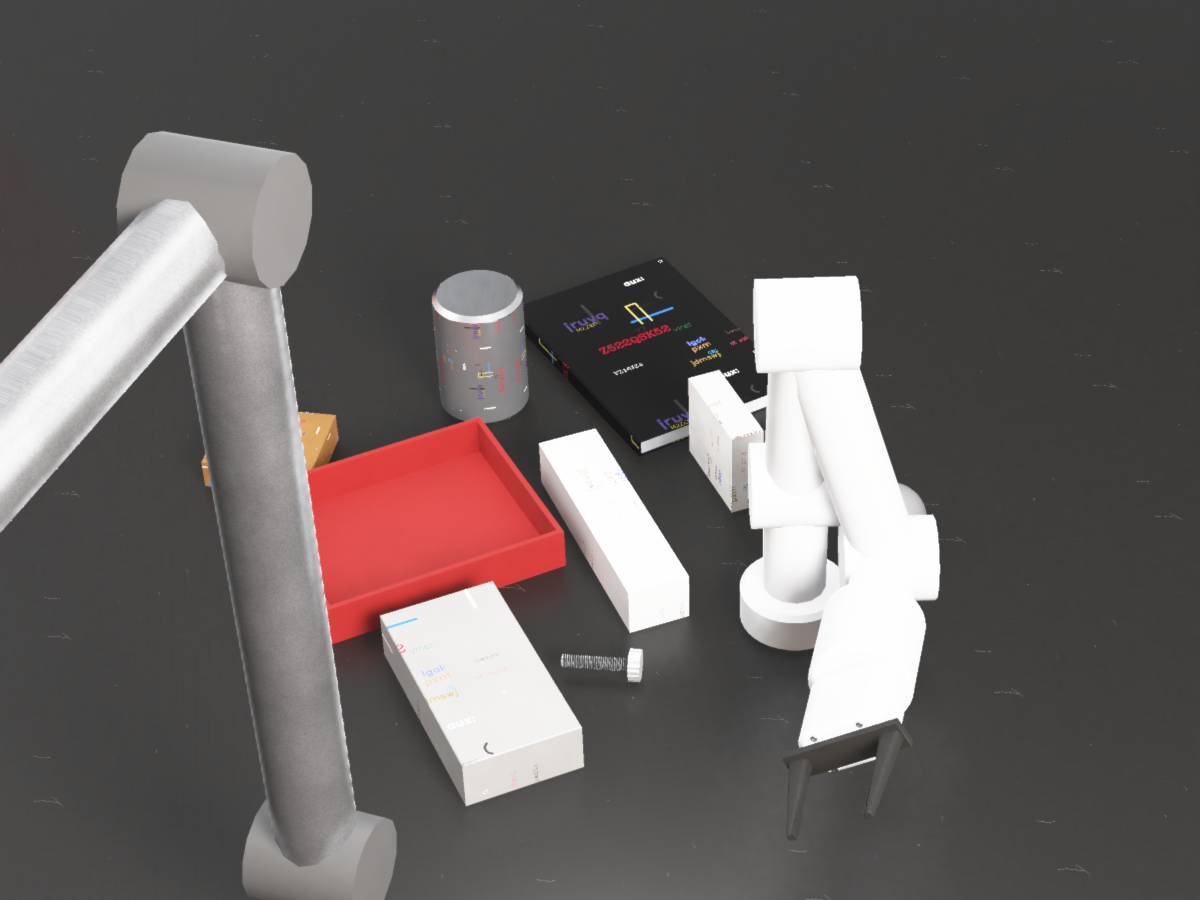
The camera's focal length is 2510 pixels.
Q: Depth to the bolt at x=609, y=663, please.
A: 1.83 meters
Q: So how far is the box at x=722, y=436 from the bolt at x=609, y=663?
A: 0.23 meters
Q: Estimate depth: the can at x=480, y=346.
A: 2.02 meters
